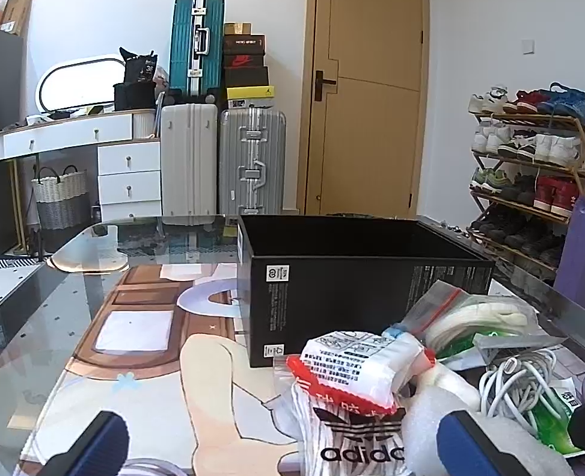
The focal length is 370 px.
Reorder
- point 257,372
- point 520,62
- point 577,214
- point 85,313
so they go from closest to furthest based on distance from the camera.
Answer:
1. point 257,372
2. point 85,313
3. point 577,214
4. point 520,62

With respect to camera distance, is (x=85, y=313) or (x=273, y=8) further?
(x=273, y=8)

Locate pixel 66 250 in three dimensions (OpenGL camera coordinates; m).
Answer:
(-0.321, -0.005, -0.458)

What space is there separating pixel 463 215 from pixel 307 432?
2.377 metres

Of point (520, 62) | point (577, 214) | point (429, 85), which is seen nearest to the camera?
point (577, 214)

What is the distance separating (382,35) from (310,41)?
1.768 feet

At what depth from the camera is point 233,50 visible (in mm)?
1909

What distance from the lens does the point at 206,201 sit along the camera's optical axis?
1.948 metres

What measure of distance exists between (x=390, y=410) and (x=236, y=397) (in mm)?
98

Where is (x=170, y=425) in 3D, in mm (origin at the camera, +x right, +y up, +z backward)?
(-64, -95, -167)

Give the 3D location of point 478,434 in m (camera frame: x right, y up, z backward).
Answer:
(0.054, -0.053, -0.084)

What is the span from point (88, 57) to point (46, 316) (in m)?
2.322

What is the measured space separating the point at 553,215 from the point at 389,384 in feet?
5.148

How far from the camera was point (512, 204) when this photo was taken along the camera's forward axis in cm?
156.3

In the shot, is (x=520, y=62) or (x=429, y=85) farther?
(x=429, y=85)

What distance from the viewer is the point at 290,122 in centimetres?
239.9

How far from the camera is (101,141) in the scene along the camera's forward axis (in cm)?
172.6

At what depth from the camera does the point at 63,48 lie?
1.854 m

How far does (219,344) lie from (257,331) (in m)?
0.046

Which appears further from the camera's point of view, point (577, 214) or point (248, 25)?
point (248, 25)

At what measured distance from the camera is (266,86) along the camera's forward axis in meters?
1.947

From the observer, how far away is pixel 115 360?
0.217 m

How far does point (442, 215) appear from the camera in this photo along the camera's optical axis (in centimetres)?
246.6
